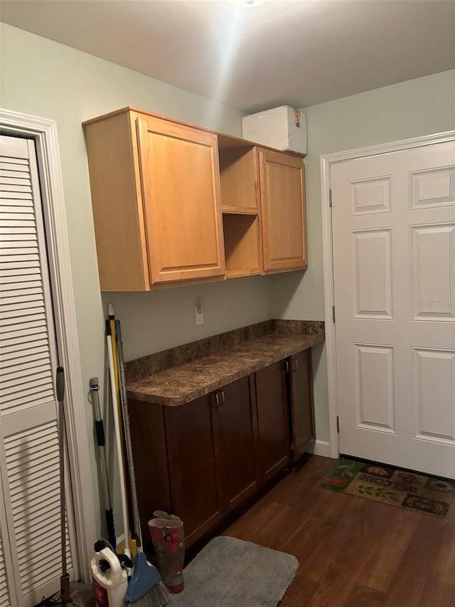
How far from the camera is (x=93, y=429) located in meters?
2.21

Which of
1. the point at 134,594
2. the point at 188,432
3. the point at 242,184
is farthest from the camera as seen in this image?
the point at 242,184

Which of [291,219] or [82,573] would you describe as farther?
[291,219]

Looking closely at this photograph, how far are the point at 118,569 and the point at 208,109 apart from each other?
2.54 metres

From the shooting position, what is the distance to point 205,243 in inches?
92.4

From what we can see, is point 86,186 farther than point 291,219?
No

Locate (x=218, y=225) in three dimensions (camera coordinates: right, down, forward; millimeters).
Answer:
(-47, -417, 2428)

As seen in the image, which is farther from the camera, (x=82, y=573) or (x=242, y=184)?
(x=242, y=184)

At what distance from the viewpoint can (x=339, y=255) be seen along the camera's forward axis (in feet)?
10.3

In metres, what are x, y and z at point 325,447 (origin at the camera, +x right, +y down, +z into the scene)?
(0.73, 1.07, 3.38)

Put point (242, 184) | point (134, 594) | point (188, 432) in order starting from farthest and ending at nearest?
point (242, 184) > point (188, 432) > point (134, 594)

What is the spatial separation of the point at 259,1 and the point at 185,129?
66 centimetres

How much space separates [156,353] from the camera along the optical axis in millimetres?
2516

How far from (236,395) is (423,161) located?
1.80m

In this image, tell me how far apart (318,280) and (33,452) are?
7.03 feet

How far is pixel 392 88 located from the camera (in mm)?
2822

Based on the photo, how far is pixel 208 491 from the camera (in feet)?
7.72

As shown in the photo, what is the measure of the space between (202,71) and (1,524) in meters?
2.35

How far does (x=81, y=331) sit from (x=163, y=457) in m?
0.71

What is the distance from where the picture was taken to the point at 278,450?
9.62 feet

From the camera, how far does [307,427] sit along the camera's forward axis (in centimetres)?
328

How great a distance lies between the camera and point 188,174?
2242 mm

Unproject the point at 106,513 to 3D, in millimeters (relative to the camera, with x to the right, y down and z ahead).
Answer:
(-586, 1020, 2213)
